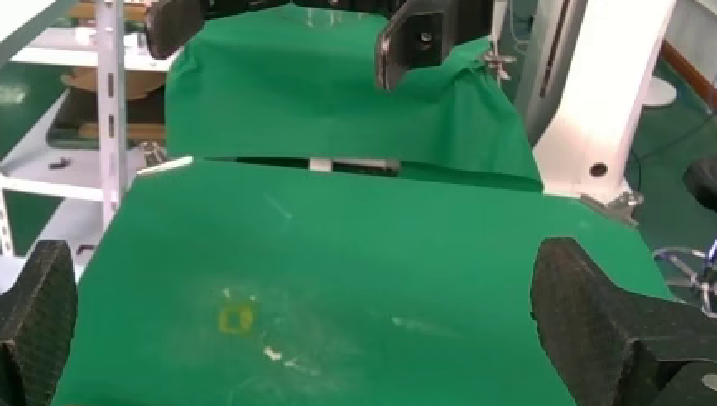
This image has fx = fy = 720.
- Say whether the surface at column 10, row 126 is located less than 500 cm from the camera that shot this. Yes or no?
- Yes.
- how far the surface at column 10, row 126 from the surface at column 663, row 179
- 239.7 cm.
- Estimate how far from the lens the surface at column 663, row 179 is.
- 284.1 cm.
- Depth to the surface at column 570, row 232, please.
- 85.1 cm.
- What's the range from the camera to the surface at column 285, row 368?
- 61.6 cm.
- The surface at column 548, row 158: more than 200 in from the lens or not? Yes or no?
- No.
